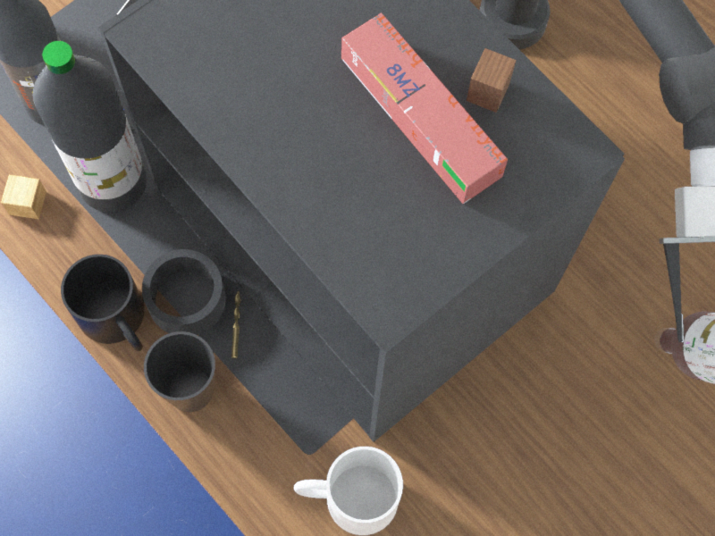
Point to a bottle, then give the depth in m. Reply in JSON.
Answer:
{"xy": [89, 129], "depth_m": 1.269}

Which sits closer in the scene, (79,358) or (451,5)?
(451,5)

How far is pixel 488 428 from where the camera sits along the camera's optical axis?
1385mm

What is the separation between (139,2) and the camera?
114.3cm

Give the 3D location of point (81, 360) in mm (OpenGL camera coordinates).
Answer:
(-556, -186, -2355)

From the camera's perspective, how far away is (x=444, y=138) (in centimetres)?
105.3

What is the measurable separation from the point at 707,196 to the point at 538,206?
258mm

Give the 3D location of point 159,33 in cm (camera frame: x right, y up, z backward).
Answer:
(-19.2, 22.7, -113.2)

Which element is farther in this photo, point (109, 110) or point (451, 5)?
point (109, 110)

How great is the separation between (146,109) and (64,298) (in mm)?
238

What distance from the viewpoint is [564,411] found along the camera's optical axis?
1394 mm

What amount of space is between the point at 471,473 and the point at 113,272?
19.23 inches

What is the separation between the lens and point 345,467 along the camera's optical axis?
1342 mm

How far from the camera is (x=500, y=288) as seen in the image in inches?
45.87

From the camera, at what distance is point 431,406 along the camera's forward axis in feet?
4.571

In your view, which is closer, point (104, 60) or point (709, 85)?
point (709, 85)

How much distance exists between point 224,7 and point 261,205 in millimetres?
214

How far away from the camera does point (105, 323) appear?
1.344 meters

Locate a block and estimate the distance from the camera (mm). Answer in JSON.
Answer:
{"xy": [491, 79], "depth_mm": 1071}
